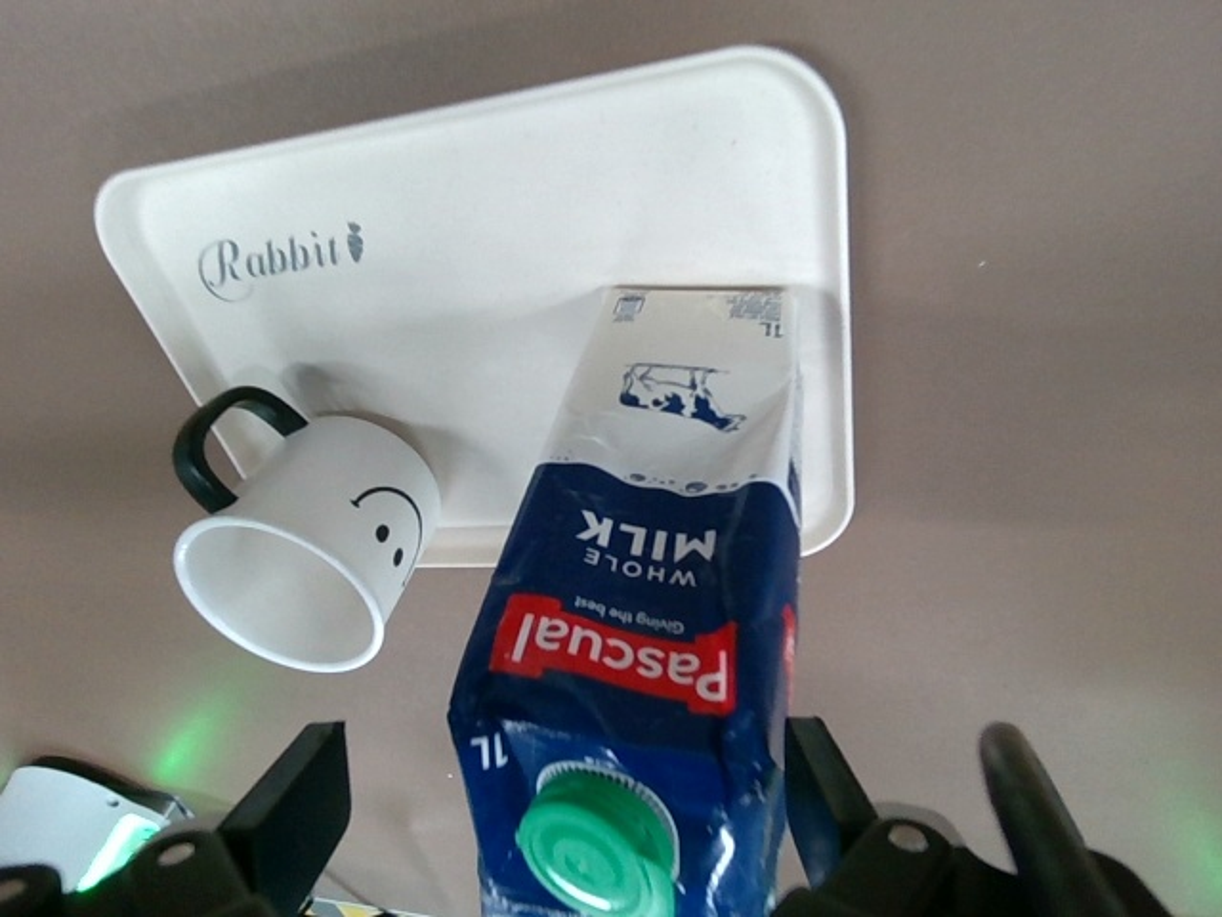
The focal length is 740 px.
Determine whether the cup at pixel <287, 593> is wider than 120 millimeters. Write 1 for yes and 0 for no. 0
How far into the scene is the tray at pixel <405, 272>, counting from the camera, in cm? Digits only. 31.1
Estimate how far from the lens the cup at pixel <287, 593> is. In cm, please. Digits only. 35.1
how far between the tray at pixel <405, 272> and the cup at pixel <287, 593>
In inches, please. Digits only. 6.4
